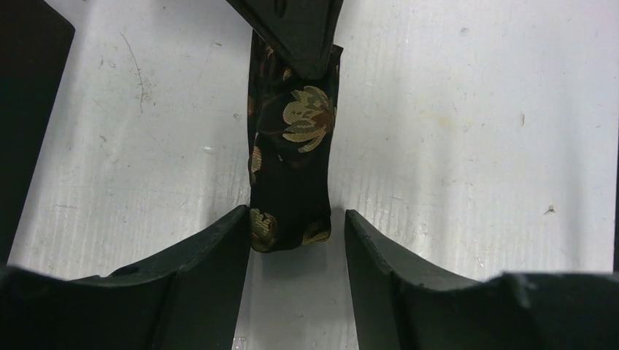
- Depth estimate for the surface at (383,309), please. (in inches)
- Approximately 2.6 inches.
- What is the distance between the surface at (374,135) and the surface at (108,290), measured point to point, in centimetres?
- About 13.8 centimetres apart.
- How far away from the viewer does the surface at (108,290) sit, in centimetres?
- About 4.5 centimetres from the camera.
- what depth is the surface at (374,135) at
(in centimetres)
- 16.1 centimetres.
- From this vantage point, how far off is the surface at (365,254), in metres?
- It's about 0.091 metres away.
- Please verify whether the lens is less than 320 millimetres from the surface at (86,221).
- Yes.
